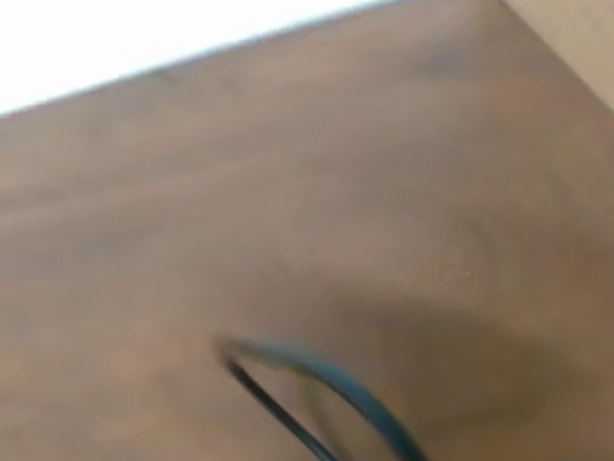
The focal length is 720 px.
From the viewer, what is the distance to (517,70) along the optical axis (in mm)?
430

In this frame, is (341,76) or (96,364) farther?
(341,76)

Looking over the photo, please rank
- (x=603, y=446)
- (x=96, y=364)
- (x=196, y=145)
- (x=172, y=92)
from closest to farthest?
(x=603, y=446)
(x=96, y=364)
(x=196, y=145)
(x=172, y=92)

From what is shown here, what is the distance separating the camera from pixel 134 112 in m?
0.451

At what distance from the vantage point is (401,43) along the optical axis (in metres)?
0.462

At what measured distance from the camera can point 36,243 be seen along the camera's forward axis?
0.387 m

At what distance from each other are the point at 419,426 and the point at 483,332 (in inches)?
2.06

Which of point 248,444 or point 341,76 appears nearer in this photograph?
point 248,444

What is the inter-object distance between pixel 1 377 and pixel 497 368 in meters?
0.225

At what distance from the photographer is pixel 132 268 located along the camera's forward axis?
14.42 inches

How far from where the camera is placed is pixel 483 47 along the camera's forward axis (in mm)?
449

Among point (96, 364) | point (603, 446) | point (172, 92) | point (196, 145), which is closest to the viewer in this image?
point (603, 446)

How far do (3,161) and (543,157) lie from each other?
1.039 feet

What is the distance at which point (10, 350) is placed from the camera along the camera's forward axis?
34.1 centimetres

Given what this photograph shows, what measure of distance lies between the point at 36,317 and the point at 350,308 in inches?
6.15

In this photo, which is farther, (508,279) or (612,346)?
(508,279)

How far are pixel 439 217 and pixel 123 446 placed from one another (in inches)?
7.26

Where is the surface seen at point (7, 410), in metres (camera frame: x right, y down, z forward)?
(-0.137, 0.082, 0.320)

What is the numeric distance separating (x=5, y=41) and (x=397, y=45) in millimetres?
246

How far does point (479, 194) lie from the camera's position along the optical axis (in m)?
0.371

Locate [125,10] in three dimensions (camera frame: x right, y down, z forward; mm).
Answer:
(-116, -140, 450)

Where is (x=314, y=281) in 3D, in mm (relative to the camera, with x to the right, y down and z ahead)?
(3, 24, 347)

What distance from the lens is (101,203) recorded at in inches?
15.77
